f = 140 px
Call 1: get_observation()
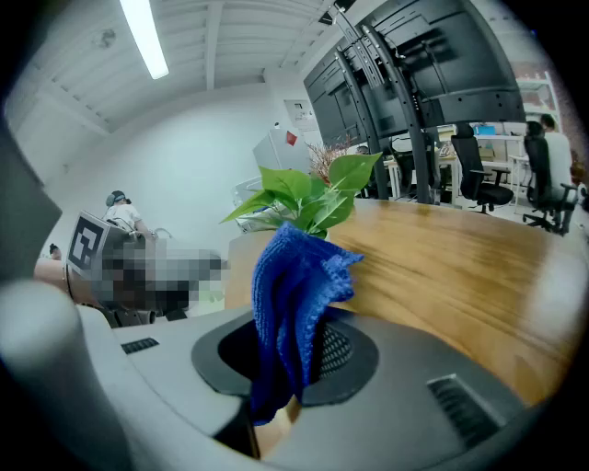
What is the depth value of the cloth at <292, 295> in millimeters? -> 83 millimetres
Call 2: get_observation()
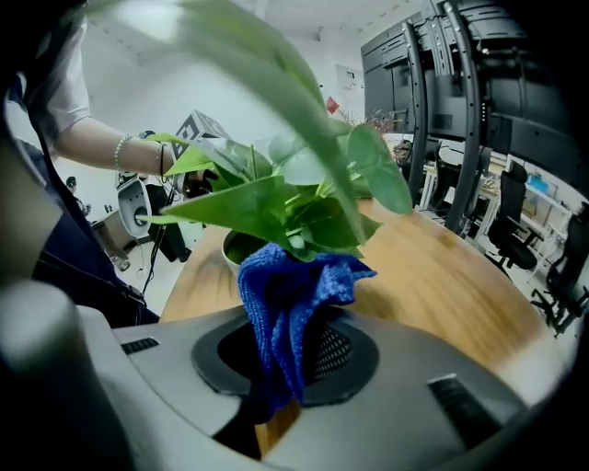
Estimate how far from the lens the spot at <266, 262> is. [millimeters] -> 74 millimetres
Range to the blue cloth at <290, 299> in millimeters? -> 90 millimetres
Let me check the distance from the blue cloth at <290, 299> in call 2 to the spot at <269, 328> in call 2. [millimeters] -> 24 millimetres
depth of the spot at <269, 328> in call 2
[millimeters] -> 73 millimetres
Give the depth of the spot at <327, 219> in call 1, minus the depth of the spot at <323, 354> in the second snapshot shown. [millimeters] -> 107 millimetres
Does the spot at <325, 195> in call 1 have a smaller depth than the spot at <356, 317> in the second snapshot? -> no
